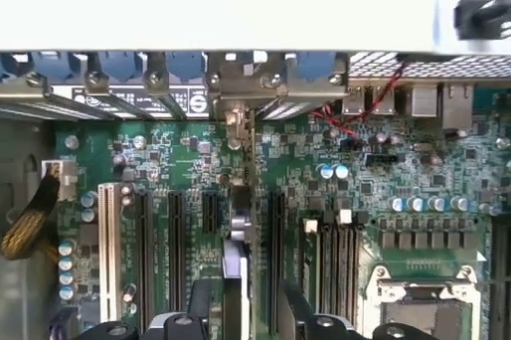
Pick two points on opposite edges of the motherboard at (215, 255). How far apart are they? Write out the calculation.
True size ≈ 27.3 cm
Edge pixels: (59, 269), (491, 233)
Size in pixels = √((491 - 59)² + (269 - 233)²) = 433 px
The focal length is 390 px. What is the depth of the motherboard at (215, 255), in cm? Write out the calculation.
Depth = focal length · true size / size in pixels = 390 · 27.3 / 433 = 24.6 cm
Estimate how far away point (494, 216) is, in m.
0.25
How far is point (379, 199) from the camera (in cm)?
24.5
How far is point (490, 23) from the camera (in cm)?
9.2
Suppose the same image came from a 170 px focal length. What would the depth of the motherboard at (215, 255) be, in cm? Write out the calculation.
Depth = focal length · true size / size in pixels = 170 · 27.3 / 433 = 10.7 cm
